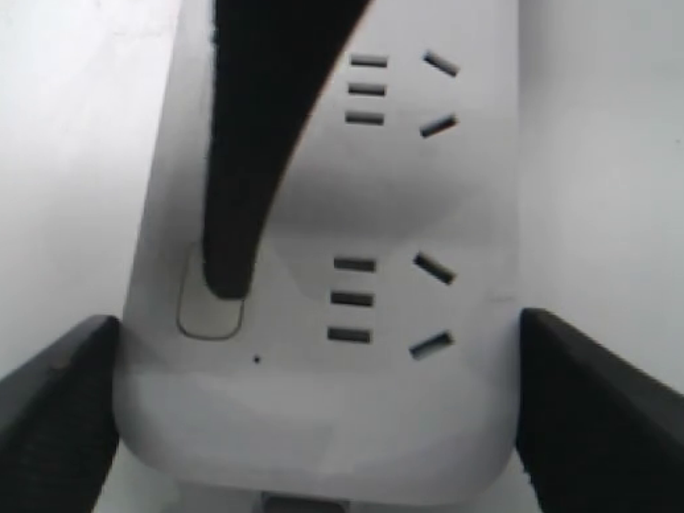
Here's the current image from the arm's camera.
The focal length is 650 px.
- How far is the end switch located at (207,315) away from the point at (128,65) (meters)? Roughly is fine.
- 0.08 meters.
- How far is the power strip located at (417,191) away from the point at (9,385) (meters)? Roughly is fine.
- 0.07 meters.
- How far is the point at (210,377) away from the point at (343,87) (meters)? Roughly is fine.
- 0.06 meters.
